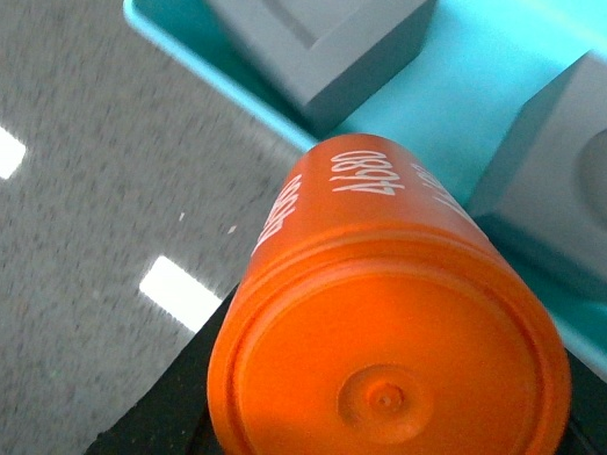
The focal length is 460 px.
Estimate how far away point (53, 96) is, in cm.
32.1
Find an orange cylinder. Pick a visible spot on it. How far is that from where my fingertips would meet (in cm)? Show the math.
Where the fingertips would meet: pixel (348, 285), depth ≈ 10.0 cm
Orange cylinder: pixel (392, 362), depth ≈ 5.8 cm
Ahead = object depth − fingertip depth = 5.8 − 10.0 = -4.2 cm
Right of the fingertips ≈ 0.2 cm
Down from the fingertips ≈ 0.0 cm
Straight-line distance = √(ahead² + right² + down²) = √((-4.2)² + 0.2² + 0.0²) = 4.2 cm
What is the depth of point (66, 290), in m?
0.30
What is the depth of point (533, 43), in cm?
29.5
